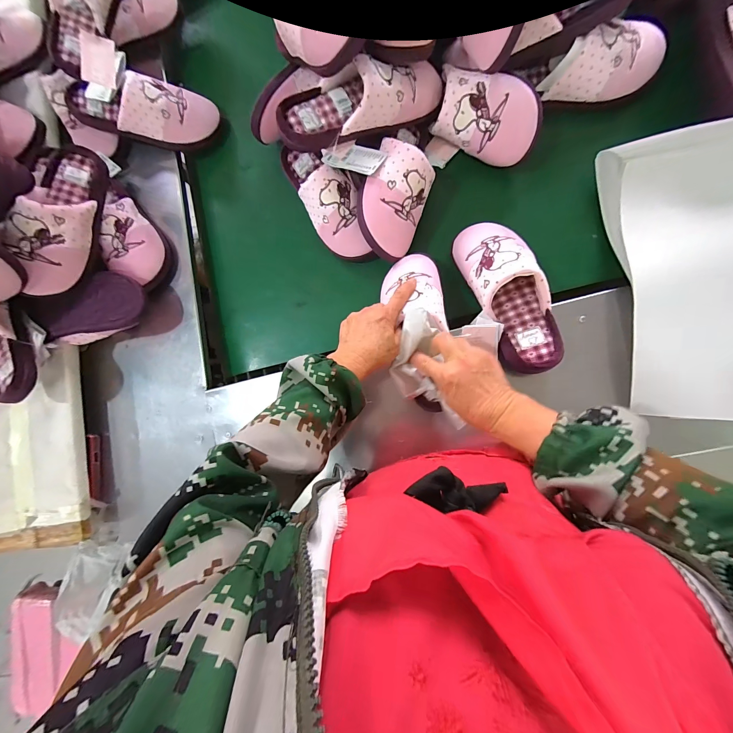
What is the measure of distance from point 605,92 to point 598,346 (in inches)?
14.69

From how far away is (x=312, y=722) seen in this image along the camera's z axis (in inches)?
3.99

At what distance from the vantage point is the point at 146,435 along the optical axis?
57.9 centimetres

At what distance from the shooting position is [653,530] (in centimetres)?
22.7

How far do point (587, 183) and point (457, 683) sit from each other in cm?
61.7

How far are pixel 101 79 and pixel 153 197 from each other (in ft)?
0.540

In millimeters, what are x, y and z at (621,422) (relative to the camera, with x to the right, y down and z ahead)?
(227, 50, 274)

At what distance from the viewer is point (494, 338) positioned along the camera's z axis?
1.412 ft

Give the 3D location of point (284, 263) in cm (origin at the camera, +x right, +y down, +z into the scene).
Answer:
(-15.5, -19.4, 58.2)

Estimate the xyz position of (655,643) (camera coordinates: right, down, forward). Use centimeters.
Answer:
(12.0, 11.5, 12.8)

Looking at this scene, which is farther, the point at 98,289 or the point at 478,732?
the point at 98,289

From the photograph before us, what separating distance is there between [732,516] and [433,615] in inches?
8.78

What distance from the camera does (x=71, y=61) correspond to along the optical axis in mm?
500

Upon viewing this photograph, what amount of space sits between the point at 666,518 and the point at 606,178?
469 millimetres

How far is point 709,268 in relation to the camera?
1.426ft

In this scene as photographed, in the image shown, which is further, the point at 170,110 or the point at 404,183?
the point at 170,110

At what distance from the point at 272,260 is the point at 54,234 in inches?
11.89

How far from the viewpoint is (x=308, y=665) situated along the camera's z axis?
4.46 inches

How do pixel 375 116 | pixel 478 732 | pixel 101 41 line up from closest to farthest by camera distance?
1. pixel 478 732
2. pixel 375 116
3. pixel 101 41

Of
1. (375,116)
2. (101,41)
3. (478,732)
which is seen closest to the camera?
(478,732)

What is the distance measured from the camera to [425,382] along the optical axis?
0.413m

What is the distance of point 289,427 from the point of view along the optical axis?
0.302 metres
